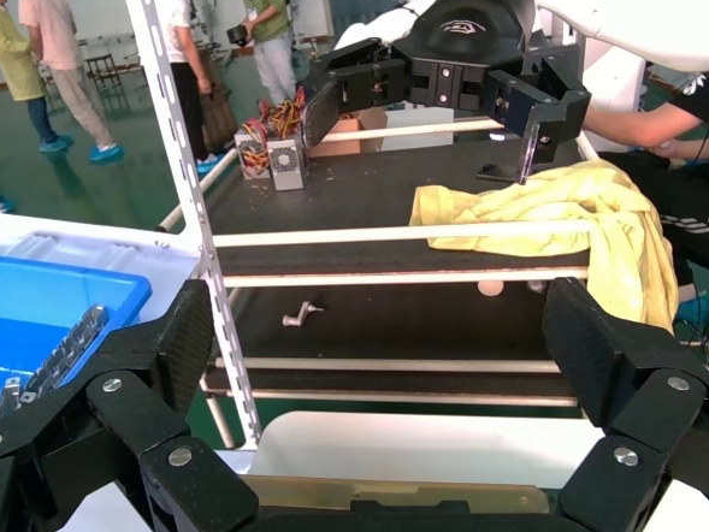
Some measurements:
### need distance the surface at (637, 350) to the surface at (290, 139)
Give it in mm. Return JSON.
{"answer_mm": 1517}

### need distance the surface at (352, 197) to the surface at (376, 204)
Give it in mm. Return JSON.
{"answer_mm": 86}

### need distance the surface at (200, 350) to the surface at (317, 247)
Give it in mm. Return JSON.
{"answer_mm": 1092}

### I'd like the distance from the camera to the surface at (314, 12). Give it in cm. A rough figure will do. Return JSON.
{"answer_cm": 495}

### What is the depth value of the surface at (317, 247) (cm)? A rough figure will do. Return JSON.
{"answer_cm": 123}

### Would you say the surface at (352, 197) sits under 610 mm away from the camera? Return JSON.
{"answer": false}

